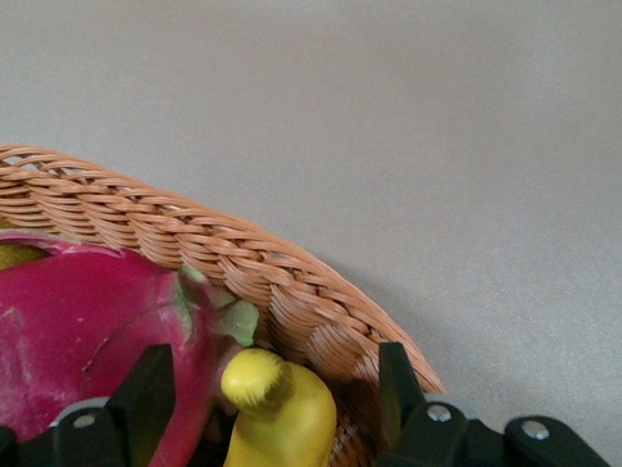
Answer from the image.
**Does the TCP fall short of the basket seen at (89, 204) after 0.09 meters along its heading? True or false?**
false

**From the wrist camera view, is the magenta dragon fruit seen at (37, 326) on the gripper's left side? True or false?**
true

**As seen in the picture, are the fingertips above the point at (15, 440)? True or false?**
true

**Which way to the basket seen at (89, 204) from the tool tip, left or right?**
left

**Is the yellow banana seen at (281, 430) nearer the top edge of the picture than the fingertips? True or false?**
false

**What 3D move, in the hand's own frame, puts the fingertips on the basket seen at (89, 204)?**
left 83 millimeters, up 46 millimeters and forward 56 millimeters

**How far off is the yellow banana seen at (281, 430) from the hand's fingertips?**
20 millimeters

